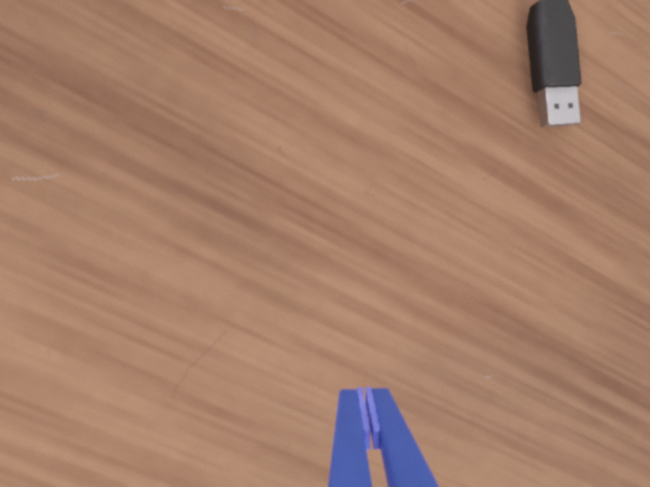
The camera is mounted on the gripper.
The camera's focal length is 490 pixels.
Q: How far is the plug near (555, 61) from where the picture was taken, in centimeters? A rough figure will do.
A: 16 cm
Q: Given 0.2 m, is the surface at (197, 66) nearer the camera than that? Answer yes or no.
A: yes
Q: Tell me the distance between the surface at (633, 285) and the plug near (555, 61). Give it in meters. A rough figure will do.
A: 0.08 m
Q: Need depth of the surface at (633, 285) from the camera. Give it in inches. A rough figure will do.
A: 7 in
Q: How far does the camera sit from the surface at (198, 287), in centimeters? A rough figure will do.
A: 14 cm
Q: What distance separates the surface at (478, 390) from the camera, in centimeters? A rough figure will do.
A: 16 cm
